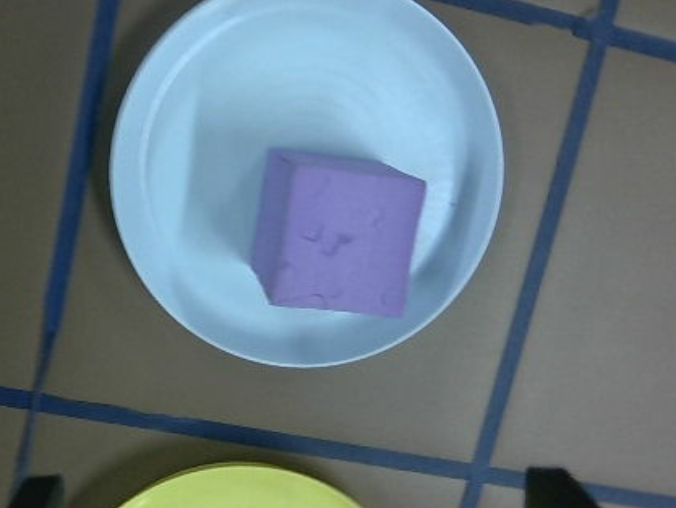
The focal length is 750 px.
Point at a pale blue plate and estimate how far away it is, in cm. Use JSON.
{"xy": [183, 103], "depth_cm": 35.4}
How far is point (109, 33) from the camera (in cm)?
35.0
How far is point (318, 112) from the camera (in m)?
0.363
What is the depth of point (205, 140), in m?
0.360
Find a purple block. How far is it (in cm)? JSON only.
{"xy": [336, 234], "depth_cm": 31.1}
